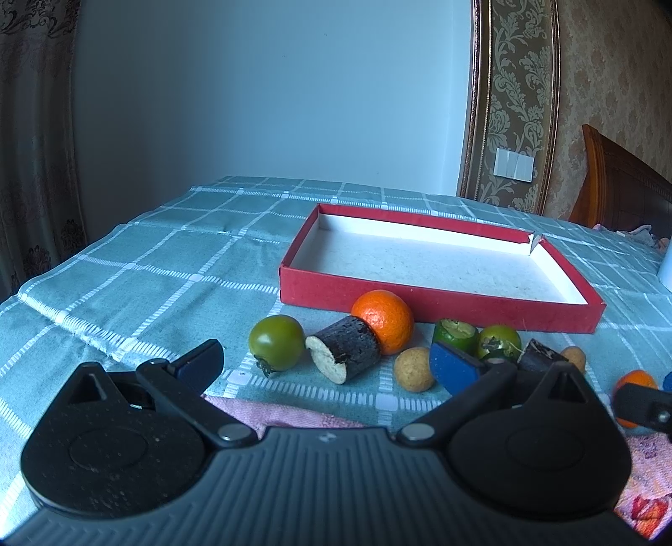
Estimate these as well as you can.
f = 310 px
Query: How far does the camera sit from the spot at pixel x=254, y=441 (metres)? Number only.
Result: 0.060
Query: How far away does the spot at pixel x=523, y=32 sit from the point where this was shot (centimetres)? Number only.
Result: 65.3
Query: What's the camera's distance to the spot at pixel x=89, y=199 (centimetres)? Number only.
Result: 79.9
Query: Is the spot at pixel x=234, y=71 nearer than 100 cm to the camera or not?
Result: Yes
